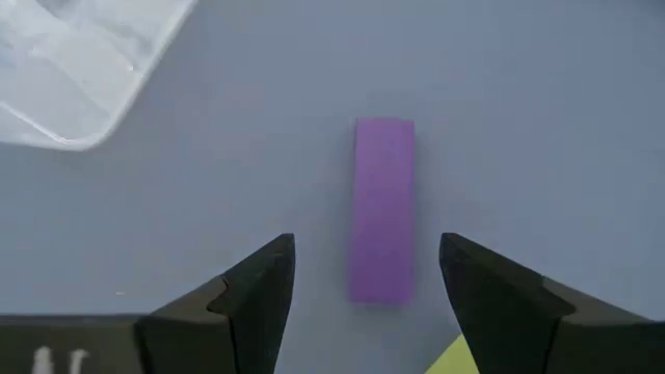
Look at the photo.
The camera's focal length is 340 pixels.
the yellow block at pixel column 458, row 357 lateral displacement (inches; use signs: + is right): 1.6
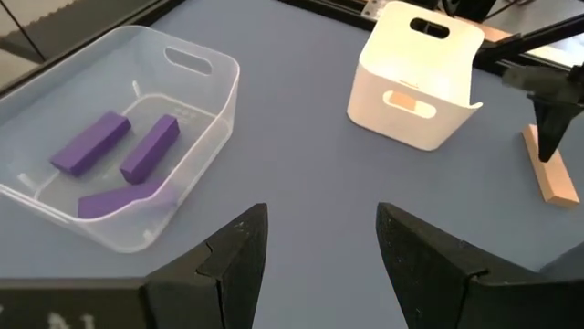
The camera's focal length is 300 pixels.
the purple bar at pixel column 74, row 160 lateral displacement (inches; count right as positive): -8.4
